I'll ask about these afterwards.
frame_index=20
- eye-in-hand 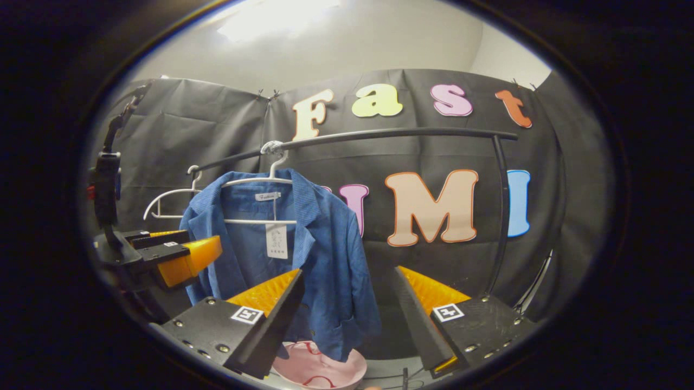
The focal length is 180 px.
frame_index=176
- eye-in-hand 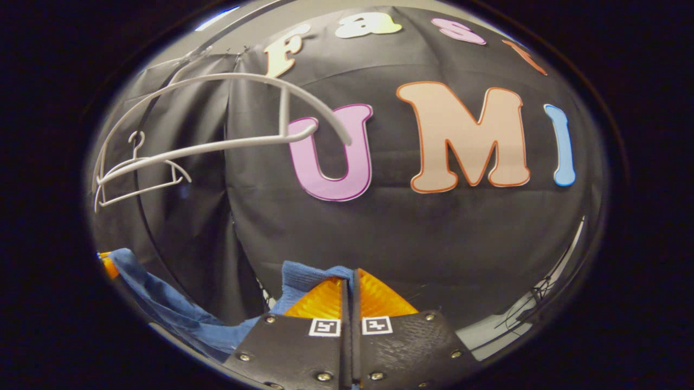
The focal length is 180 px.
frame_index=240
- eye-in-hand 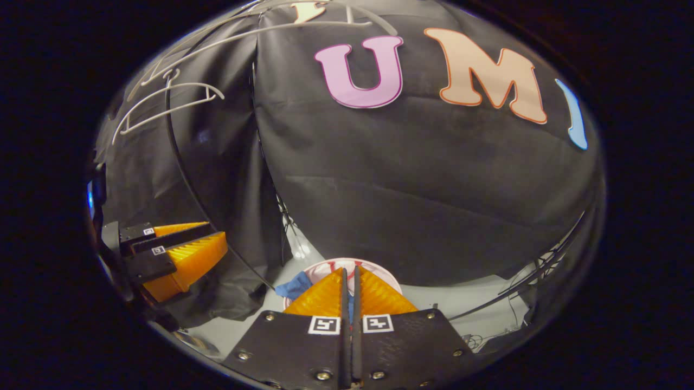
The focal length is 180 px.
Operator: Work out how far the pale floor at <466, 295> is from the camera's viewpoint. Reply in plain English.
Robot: 568 mm or so.
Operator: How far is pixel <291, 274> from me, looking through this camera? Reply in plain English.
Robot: 872 mm, roughly.
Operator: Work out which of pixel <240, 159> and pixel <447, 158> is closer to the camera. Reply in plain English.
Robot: I'd say pixel <447, 158>.
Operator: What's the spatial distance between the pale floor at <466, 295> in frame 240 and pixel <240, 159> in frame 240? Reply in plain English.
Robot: Close to 1228 mm.
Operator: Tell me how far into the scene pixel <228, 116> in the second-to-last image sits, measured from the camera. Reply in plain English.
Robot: 530 mm, roughly.
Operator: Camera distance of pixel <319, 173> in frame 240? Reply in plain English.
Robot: Its depth is about 607 mm.
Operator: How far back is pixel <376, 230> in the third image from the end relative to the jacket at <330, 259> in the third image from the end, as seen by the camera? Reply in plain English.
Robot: Around 285 mm deeper.
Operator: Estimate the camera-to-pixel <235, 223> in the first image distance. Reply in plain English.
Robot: It's about 285 mm away.
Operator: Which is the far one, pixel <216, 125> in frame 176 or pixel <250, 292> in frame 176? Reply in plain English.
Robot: Pixel <250, 292> in frame 176 is the farther one.
